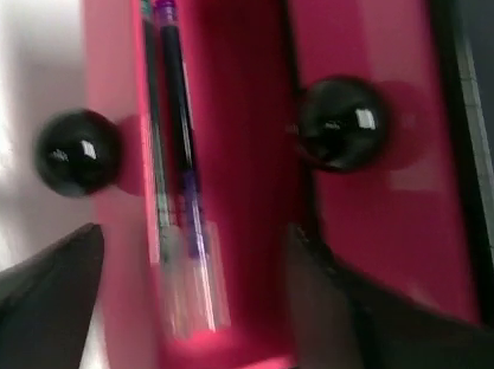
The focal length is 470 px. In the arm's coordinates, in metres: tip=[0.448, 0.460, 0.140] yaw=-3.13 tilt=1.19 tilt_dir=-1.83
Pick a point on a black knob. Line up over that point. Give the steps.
Black knob: pixel (342, 111)
Where the gripper would land: (78, 255)
Offset right in the picture ≈ 0.029 m
Offset up in the picture ≈ 0.037 m
Picture right, in the arm's axes = (cos(yaw), sin(yaw)) = (cos(-3.13), sin(-3.13)) = (-1.000, -0.012)
Picture up, in the arm's axes = (-sin(yaw), cos(yaw)) = (0.012, -1.000)
Move = offset right × picture right + offset up × picture up = 0.029 × (-1.000, -0.012) + 0.037 × (0.012, -1.000) = (-0.029, -0.037) m
Goal = tip + move = (0.448, 0.460) + (-0.029, -0.037) = (0.419, 0.423) m
Length of the move = √((-0.029)² + (-0.037)²) = 0.047 m
Lined up before moving (within 0.02 m)? 0.047 ≥ 0.02, so no
